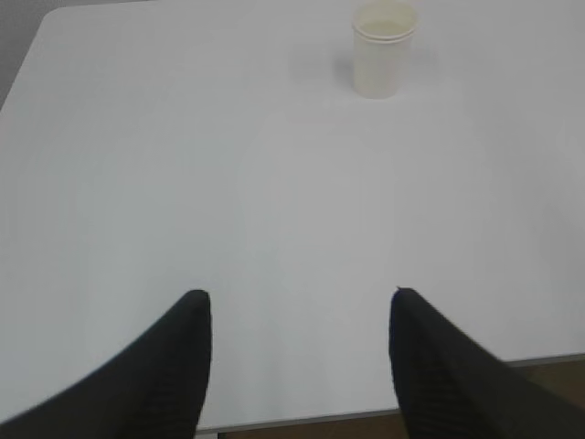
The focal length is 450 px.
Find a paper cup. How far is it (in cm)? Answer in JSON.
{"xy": [384, 48], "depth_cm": 40.0}
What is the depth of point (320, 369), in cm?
29.7
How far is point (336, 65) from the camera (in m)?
0.489
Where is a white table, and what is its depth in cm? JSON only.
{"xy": [275, 209], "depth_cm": 37.5}
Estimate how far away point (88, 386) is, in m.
0.075
